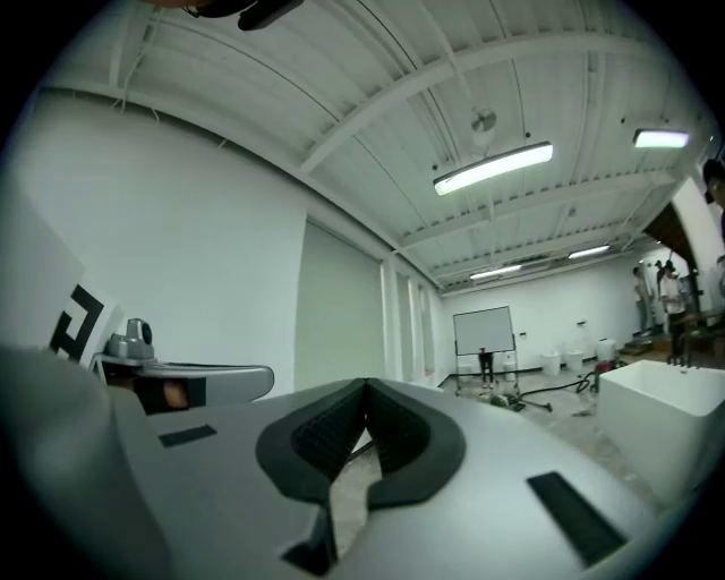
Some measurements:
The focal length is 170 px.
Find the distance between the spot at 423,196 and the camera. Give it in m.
Approximately 1.940m.

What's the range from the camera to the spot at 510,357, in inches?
Approximately 132.4in.

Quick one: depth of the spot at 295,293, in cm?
Approximately 131.9cm.

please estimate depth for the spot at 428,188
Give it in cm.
Approximately 180.5cm.

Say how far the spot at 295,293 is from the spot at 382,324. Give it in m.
Approximately 1.568m.

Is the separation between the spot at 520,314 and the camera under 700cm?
Yes.

